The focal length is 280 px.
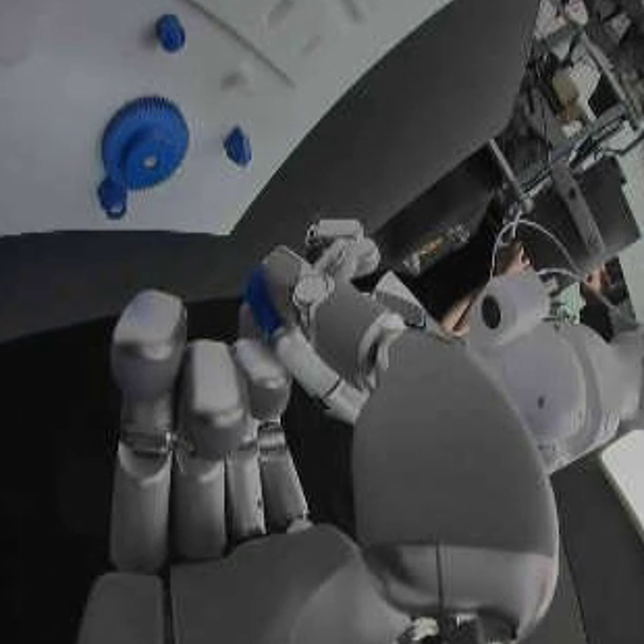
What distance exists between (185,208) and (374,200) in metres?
0.37

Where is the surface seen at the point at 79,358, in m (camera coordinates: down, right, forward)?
(0.029, -0.322, 0.289)

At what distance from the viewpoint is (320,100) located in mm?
234

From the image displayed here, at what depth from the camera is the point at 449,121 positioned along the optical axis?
0.39 m

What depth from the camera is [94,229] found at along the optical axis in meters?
0.19

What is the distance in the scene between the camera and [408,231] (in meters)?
1.30

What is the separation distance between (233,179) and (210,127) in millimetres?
67

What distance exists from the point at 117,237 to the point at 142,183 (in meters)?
0.09

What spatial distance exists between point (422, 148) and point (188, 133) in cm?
39.0

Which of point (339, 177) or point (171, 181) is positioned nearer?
point (171, 181)

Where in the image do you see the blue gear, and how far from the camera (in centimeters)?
(144, 142), 14.5 centimeters

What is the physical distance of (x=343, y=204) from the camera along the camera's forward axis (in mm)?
471

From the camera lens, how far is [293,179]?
0.33 m

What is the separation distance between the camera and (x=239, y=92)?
18.1 centimetres

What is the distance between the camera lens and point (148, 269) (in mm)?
294

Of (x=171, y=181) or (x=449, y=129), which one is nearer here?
(x=171, y=181)

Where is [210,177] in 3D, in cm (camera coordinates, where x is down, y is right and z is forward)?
(-10.9, -10.1, 23.8)

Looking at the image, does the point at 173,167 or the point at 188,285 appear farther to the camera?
the point at 188,285
